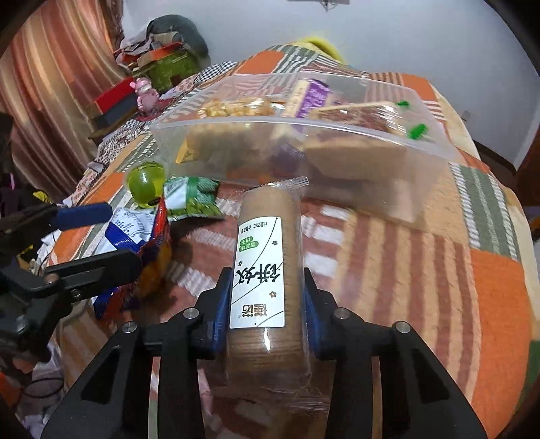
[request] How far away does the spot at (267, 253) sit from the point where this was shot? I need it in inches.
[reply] 3.9
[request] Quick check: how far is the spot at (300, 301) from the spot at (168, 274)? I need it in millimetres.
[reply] 99
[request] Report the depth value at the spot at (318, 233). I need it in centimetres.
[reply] 14.4
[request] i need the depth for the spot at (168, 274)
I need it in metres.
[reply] 0.137
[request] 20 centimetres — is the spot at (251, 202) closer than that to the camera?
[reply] Yes.
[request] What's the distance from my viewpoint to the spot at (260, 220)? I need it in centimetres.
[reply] 11.2
